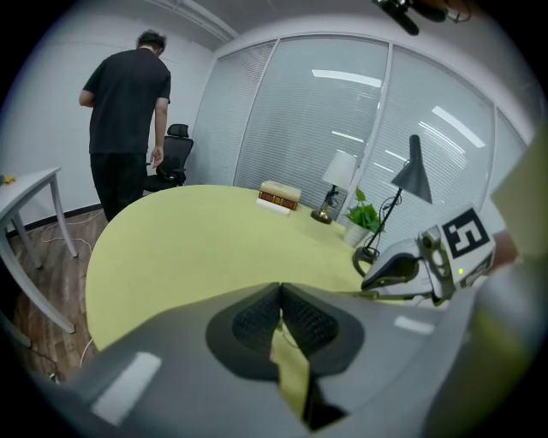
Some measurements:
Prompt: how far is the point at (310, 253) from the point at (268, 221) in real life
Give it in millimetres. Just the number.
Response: 203

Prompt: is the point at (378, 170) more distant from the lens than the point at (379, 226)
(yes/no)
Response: yes

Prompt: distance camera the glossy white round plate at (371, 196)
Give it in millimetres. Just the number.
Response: can't see any glossy white round plate

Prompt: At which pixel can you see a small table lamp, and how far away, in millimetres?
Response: (341, 171), 578 mm

